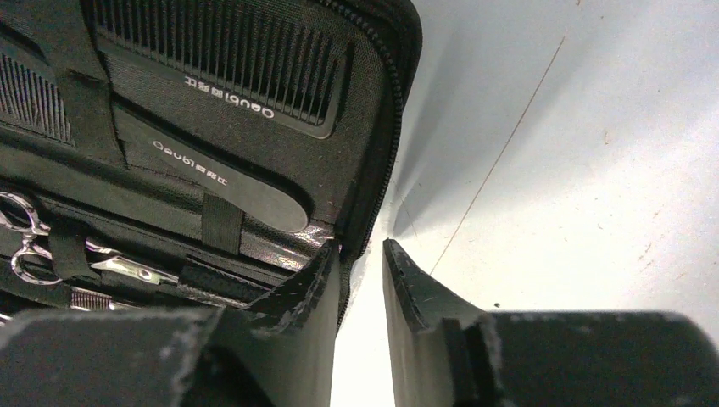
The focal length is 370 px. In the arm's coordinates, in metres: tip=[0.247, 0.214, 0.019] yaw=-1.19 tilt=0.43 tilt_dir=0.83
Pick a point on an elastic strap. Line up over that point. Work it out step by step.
Elastic strap: at (58, 20)
Where the gripper would land: (361, 246)
Gap right in the picture ≈ -0.092 m
Gap up in the picture ≈ 0.083 m
Picture right, in the arm's axes = (cos(yaw), sin(yaw)) = (cos(-1.19), sin(-1.19)) = (0.372, -0.928)
Picture up, in the arm's axes = (-sin(yaw), cos(yaw)) = (0.928, 0.372)
Move = gap right * picture right + gap up * picture up = -0.092 * (0.372, -0.928) + 0.083 * (0.928, 0.372) = (0.043, 0.116) m
Goal = tip + move = (0.247, 0.214) + (0.043, 0.116) = (0.290, 0.330) m
Distance to move = sqrt(0.043^2 + 0.116^2) = 0.124 m
Lined up to begin with (within 0.02 m)? 0.124 >= 0.02, so no
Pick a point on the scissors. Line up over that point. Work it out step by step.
Scissors: at (33, 228)
Where the gripper would land: (361, 246)
Gap right in the picture ≈ -0.158 m
Gap up in the picture ≈ -0.006 m (as if seen from straight overhead; perspective puts the point's pixel above the landing spot)
Picture right, in the arm's axes = (cos(yaw), sin(yaw)) = (cos(-1.19), sin(-1.19)) = (0.372, -0.928)
Picture up, in the arm's axes = (-sin(yaw), cos(yaw)) = (0.928, 0.372)
Move = gap right * picture right + gap up * picture up = -0.158 * (0.372, -0.928) + (-0.006) * (0.928, 0.372) = (-0.064, 0.144) m
Goal = tip + move = (0.247, 0.214) + (-0.064, 0.144) = (0.183, 0.358) m
Distance to move = sqrt((-0.064)^2 + 0.144^2) = 0.158 m
Lined up to begin with (within 0.02 m)? 0.158 >= 0.02, so no
